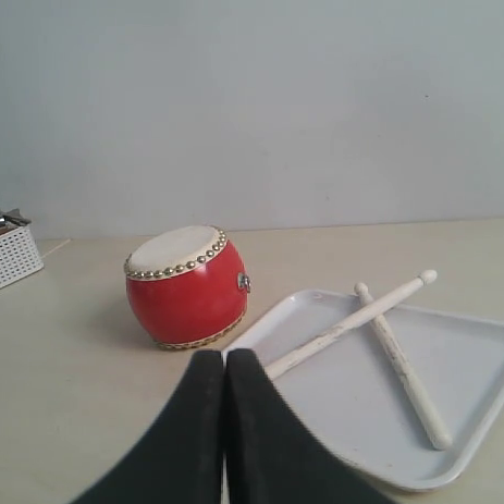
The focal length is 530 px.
Prompt: The drum stays where it is. Does the matching drumstick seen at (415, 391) need to be moved left or right to reach it?
Response: left

Prompt: To reach the drum, does the white tray seen at (345, 392) need to go left or right, judging by the image?
Response: left

Prompt: Looking at the gripper camera image, is the drum narrower than 0.094 m?
Response: no

Prompt: In the displayed image, does the drum lie down or up relative to the matching drumstick?
Response: up

Prompt: To head to the white tray seen at (345, 392), should the drum move down or up in the image?
Response: down

